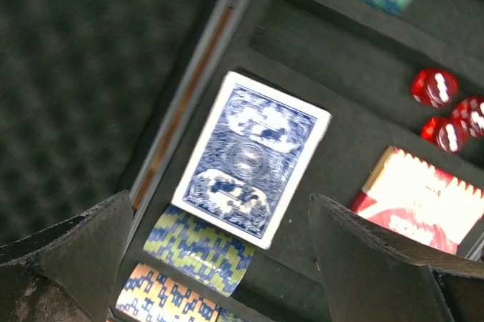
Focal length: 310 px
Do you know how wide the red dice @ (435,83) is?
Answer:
The real-world width of the red dice @ (435,83) is close to 2.4 cm.
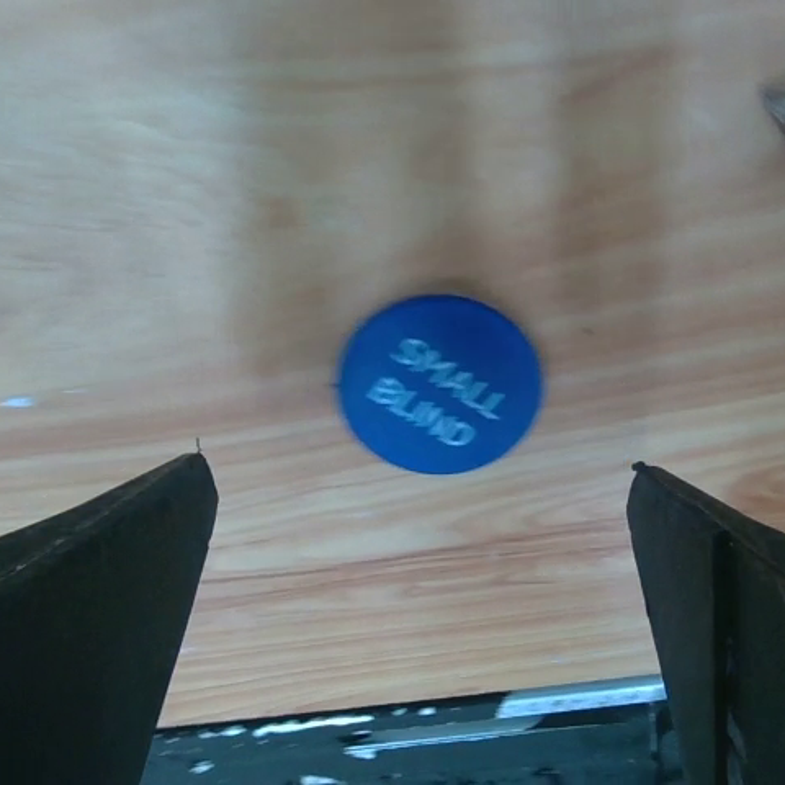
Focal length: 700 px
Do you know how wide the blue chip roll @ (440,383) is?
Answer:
The real-world width of the blue chip roll @ (440,383) is close to 4.8 cm.
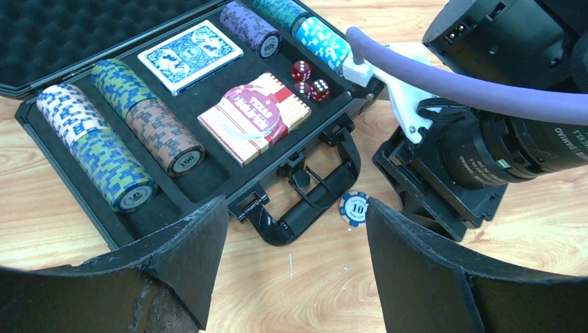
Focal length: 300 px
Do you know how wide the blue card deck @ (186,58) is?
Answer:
The real-world width of the blue card deck @ (186,58) is close to 9.0 cm.
